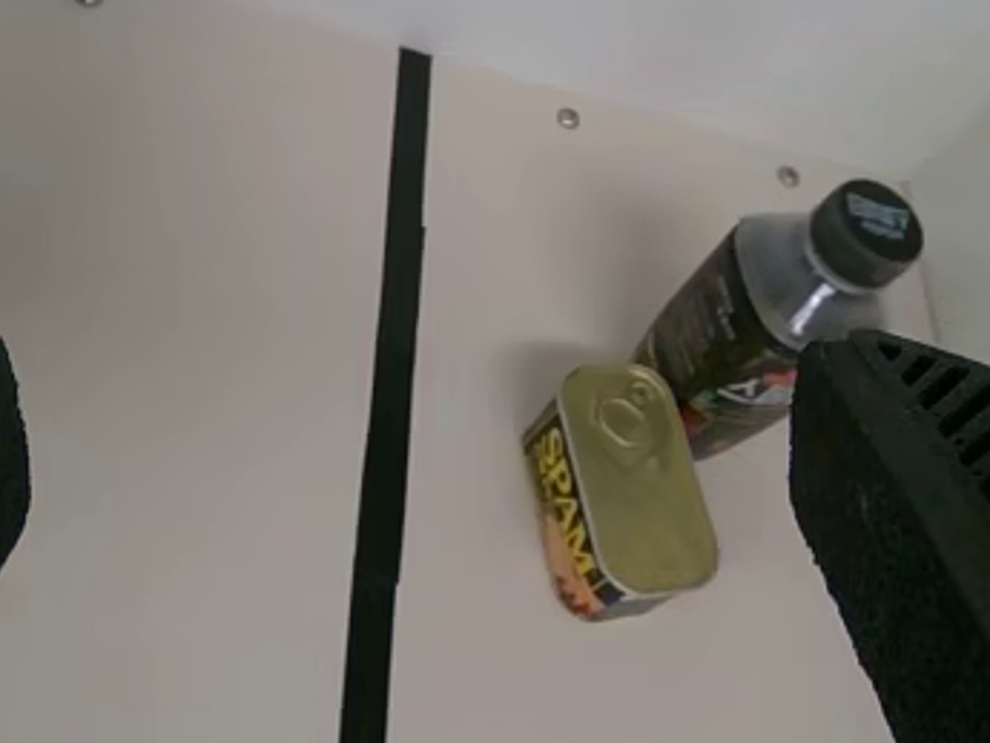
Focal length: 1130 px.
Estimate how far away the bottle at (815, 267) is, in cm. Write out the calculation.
True size ≈ 12.6 cm
Edges: (678, 404), (892, 191)
Size in the image = √((892 - 678)² + (404 - 191)²) = 302 px
Distance from the camera = focal length · true size / size in the image = 1130 · 12.6 / 302 = 47.1 cm
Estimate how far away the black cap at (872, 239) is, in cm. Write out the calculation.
True size ≈ 3.8 cm
Edges: (828, 195), (903, 270)
Size in the image = √((903 - 828)² + (270 - 195)²) = 106 px
Distance from the camera = focal length · true size / size in the image = 1130 · 3.8 / 106 = 40.5 cm
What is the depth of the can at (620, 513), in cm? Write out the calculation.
True size ≈ 10.3 cm
Edges: (578, 368), (649, 610)
Size in the image = √((649 - 578)² + (610 - 368)²) = 252 px
Distance from the camera = focal length · true size / size in the image = 1130 · 10.3 / 252 = 46.2 cm
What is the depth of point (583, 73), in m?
0.63
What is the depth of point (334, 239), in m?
0.53
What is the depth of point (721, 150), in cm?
65.5
